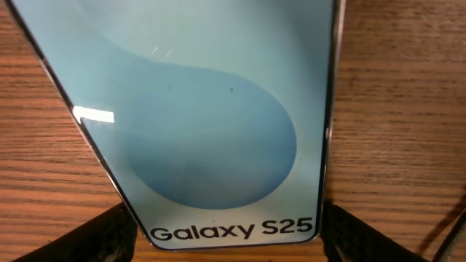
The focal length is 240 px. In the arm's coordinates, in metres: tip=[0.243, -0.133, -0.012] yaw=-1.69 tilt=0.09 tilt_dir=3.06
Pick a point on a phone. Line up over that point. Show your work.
Phone: pixel (193, 81)
Spot straight below the gripper: (230, 215)
Offset right in the picture ~ -0.009 m
Offset up in the picture ~ 0.059 m
Picture right, in the arm's axes = (cos(yaw), sin(yaw)) = (cos(-1.69), sin(-1.69)) = (-0.119, -0.993)
Picture up, in the arm's axes = (-sin(yaw), cos(yaw)) = (0.993, -0.119)
Move = offset right * picture right + offset up * picture up = -0.009 * (-0.119, -0.993) + 0.059 * (0.993, -0.119) = (0.060, 0.002) m
Target = tip + move = (0.243, -0.133) + (0.060, 0.002) = (0.303, -0.131) m
Distance to move = sqrt(0.060**2 + 0.002**2) = 0.060 m
Lined up before moving (within 0.02 m)? 0.060 >= 0.02, so no
